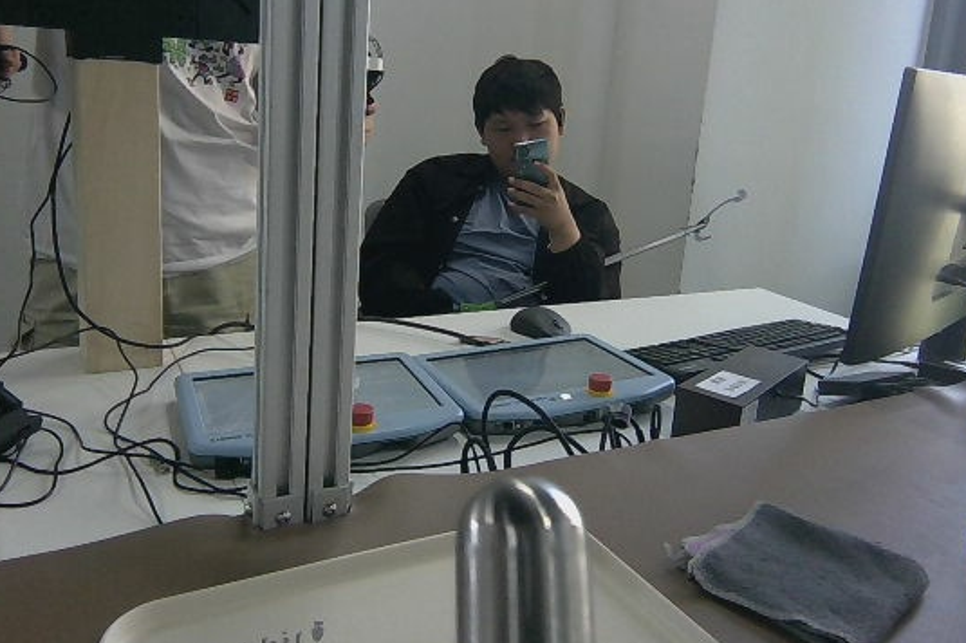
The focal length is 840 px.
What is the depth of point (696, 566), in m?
0.540
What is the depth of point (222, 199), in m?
1.420
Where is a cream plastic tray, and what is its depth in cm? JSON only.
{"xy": [352, 618], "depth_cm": 48.3}
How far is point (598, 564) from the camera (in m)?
0.547
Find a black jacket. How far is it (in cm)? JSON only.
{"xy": [408, 239], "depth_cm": 182.2}
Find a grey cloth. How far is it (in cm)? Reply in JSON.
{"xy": [822, 582], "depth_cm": 53.7}
